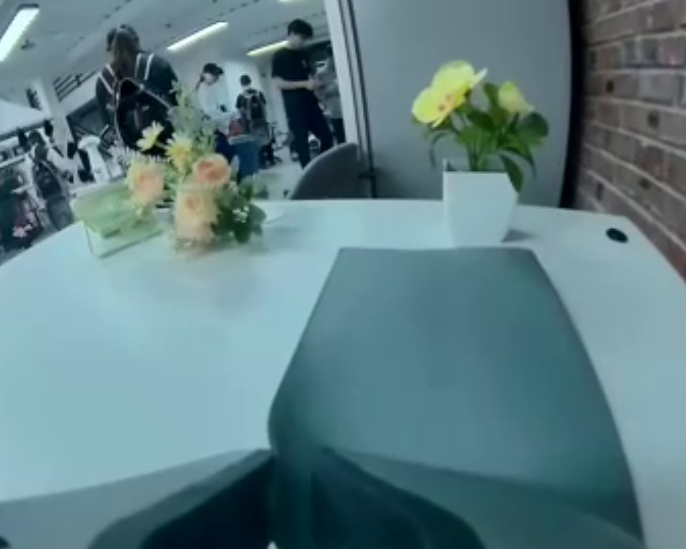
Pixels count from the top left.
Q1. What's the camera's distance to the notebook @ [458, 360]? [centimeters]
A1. About 15.0 cm.

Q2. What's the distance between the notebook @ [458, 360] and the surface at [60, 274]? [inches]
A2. Roughly 22.2 in.

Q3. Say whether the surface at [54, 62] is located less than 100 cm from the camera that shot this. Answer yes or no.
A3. no

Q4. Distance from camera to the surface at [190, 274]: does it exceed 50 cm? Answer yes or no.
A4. no

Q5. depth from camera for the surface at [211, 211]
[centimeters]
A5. The depth is 29.6 cm.

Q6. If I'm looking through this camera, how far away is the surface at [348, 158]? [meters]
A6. 0.668 m.

